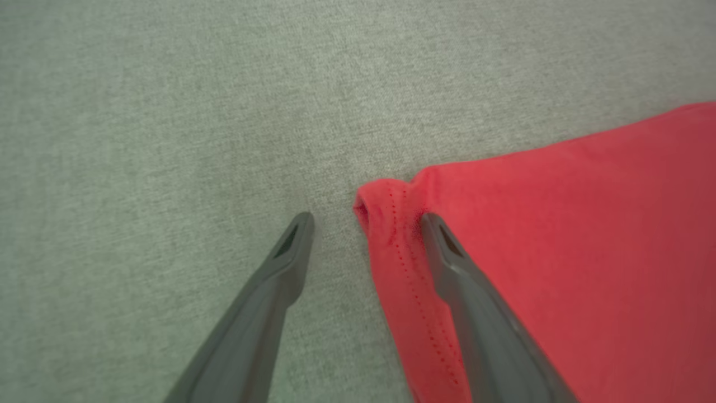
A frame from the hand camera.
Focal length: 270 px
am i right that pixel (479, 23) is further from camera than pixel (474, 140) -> Yep
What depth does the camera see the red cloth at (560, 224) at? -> Depth: 11.2 cm.
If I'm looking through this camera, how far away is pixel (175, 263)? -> Maybe 9.4 cm.
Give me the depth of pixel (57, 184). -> Roughly 9.6 cm from the viewpoint.
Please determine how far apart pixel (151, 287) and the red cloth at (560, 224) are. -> Looks like 15.9 cm.
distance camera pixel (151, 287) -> Roughly 9.2 cm from the viewpoint.
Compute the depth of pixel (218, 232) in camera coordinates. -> 9.8 cm.
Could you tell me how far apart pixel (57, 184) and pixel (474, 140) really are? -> It comes to 16.8 cm.
